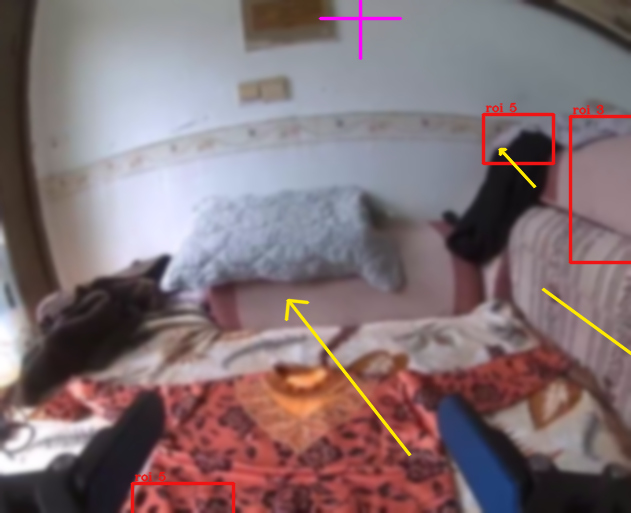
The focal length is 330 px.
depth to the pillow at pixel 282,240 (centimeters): 82.3
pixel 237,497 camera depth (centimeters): 35.7
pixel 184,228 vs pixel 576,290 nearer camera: pixel 576,290
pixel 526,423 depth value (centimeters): 43.7
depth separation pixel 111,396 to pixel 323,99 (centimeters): 49.9
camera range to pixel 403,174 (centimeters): 107.9
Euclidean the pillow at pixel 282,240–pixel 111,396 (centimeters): 54.3
